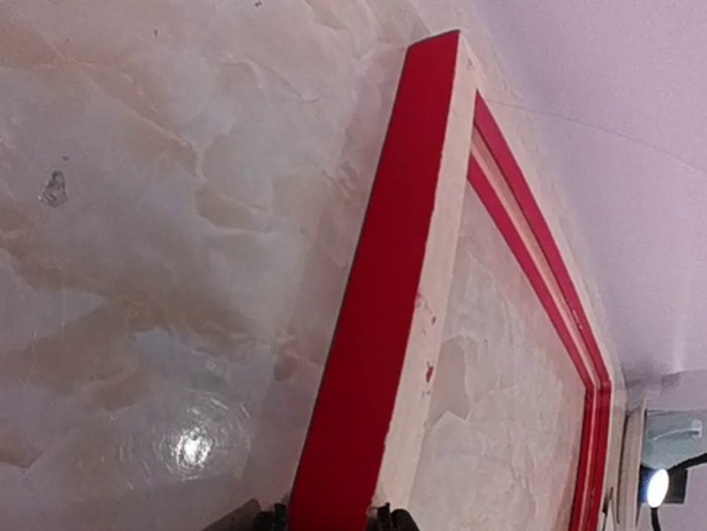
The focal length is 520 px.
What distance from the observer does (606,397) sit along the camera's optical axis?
0.386 metres

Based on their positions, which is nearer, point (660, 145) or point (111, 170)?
point (111, 170)

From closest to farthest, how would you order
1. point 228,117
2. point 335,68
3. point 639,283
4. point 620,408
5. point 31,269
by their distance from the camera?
point 31,269 < point 228,117 < point 335,68 < point 639,283 < point 620,408

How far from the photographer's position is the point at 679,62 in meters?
0.265

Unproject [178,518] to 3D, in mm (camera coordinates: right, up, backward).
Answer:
(-30, -44, -79)

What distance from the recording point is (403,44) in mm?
168

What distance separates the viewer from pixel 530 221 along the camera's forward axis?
23.2 centimetres

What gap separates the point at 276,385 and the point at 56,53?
0.248 ft

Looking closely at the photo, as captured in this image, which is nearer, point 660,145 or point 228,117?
point 228,117

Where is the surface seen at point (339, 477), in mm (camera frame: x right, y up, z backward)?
(-3, -43, -100)

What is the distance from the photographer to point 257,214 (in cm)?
10.4

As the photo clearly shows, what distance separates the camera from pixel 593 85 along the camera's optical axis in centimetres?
30.2

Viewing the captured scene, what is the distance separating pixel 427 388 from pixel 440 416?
51 mm

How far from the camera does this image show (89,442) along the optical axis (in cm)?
6.9

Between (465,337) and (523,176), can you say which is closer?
(465,337)

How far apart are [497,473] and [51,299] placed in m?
0.191

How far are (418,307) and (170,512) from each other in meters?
0.068

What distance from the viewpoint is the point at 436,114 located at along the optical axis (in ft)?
0.472

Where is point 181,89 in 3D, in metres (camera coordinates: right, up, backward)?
(-0.032, 0.033, -0.090)

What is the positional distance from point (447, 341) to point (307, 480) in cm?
8.1

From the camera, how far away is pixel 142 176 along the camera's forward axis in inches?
3.22

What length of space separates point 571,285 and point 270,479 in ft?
0.762

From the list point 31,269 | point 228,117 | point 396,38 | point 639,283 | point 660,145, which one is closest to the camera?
point 31,269
